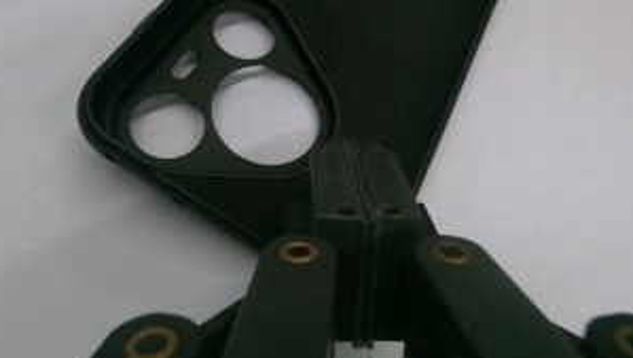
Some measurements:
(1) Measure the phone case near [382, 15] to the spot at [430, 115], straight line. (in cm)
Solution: Approximately 3.7cm
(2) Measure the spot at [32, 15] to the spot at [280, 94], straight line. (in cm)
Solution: Approximately 7.1cm
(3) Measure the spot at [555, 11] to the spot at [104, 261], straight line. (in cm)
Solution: Approximately 17.0cm
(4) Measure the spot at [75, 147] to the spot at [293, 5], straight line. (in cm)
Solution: Approximately 7.1cm
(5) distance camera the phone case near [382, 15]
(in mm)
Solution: Approximately 140mm
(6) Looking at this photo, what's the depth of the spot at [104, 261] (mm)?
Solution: Approximately 101mm
